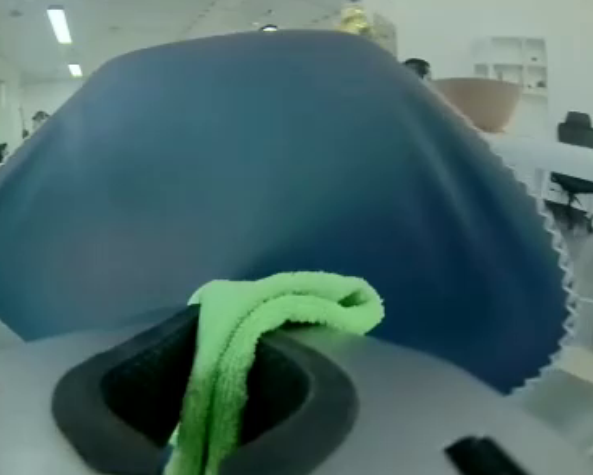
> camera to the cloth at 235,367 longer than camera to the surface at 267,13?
No.
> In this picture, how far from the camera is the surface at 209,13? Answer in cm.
247.4
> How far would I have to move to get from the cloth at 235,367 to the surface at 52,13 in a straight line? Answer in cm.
347.9
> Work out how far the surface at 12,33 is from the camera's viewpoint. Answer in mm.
1046
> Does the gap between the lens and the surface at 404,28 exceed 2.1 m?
Yes.
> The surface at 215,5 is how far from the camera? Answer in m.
2.310
